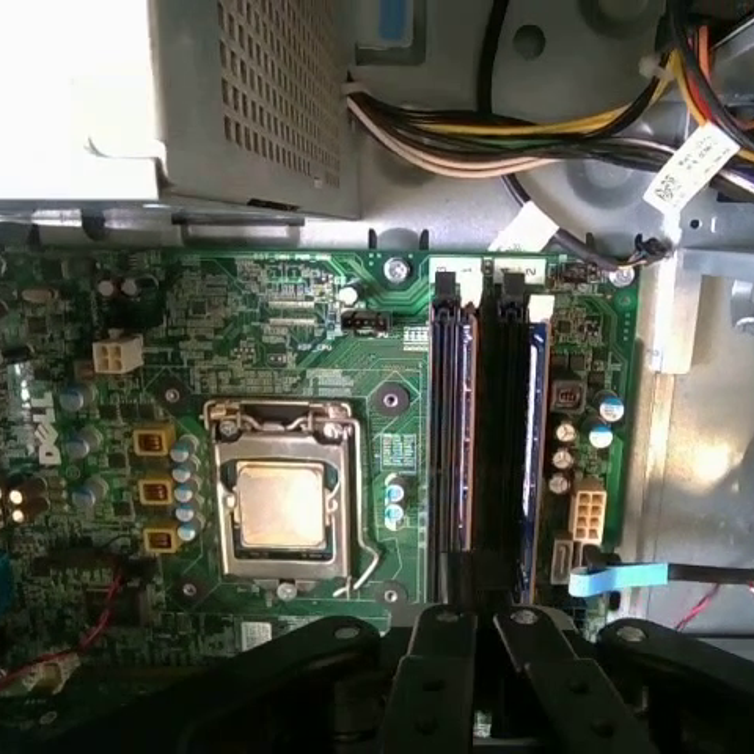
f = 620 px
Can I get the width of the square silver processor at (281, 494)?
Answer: I'd say 0.030 m.
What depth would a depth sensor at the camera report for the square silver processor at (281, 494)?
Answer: 0.214 m.
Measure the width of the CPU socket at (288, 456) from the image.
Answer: Maybe 0.049 m.
